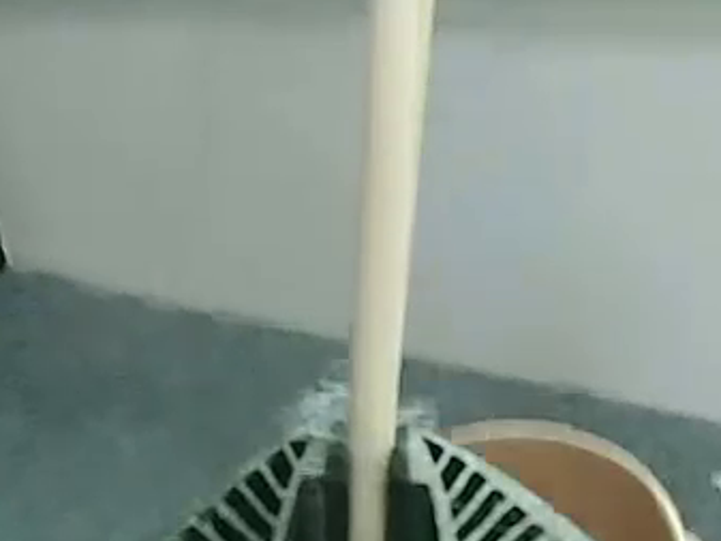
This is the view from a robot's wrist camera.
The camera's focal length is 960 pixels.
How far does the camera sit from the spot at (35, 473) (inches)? 21.4 inches
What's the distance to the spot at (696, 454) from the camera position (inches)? 18.6 inches
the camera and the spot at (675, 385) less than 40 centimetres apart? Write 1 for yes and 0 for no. 0
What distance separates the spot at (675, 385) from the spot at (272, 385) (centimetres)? 23.4 centimetres
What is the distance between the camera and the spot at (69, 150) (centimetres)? 68.2 centimetres
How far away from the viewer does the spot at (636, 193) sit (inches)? 18.3 inches
